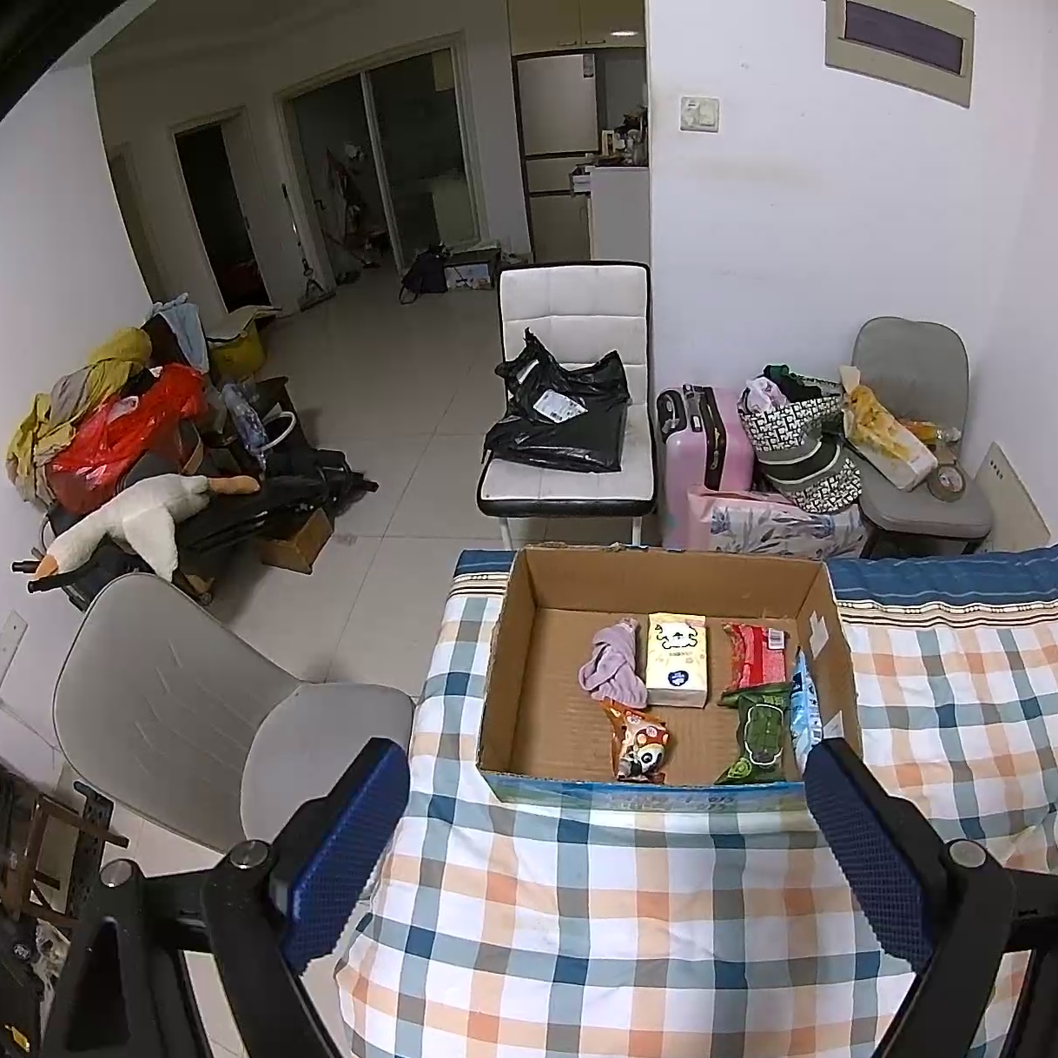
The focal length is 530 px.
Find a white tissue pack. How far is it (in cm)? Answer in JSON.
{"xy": [677, 659], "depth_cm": 55.7}
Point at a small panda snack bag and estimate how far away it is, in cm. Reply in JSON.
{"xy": [641, 739], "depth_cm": 49.2}
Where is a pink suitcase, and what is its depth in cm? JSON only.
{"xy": [707, 443], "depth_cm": 127.9}
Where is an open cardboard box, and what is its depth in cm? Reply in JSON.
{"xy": [512, 669], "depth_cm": 54.7}
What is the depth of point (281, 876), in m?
0.064
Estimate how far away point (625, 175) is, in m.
1.905
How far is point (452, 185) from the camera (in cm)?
318.1
